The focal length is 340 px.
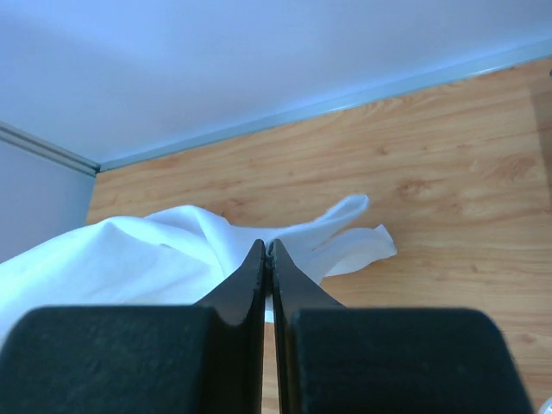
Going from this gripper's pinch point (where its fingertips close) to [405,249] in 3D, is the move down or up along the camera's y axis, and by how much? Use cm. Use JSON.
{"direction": "down", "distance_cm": 3.6}

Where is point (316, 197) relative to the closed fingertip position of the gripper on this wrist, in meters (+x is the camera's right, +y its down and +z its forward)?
(0.068, -0.033, 0.365)

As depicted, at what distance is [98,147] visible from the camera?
77.4 centimetres

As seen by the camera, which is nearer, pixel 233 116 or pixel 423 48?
pixel 423 48

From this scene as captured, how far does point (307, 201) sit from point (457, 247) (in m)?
0.215

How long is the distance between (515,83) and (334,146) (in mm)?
245

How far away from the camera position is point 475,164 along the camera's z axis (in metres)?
0.415

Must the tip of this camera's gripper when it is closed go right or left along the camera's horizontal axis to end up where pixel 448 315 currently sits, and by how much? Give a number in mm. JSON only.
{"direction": "right", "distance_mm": 19}

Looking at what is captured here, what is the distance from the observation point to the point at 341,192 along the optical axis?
496 millimetres

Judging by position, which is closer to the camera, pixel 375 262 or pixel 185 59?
pixel 375 262

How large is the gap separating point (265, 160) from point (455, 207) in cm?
30.7

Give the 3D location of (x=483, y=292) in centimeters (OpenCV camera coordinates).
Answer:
(23.7, 9.8, 37.1)

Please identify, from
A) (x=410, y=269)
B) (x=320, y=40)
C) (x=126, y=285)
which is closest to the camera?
(x=126, y=285)

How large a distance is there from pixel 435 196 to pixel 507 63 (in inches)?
7.95

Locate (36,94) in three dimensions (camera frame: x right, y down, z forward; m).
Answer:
(-0.425, -0.200, 0.595)

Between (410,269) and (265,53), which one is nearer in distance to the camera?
(410,269)

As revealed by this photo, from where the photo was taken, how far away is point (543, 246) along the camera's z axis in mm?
357

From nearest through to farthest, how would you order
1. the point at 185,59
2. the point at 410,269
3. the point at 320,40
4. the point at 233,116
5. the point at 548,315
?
1. the point at 548,315
2. the point at 410,269
3. the point at 320,40
4. the point at 185,59
5. the point at 233,116

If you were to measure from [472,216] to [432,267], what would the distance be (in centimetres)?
7.7

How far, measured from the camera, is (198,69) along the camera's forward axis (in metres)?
0.508

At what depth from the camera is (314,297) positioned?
86mm

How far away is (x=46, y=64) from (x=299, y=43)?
1.308ft

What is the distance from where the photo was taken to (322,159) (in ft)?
1.732

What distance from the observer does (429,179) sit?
0.438m

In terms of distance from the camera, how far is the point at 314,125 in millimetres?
556

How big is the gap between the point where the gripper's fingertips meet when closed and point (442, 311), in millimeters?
117

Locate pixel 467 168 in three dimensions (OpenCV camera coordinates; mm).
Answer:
(246, -47, 418)
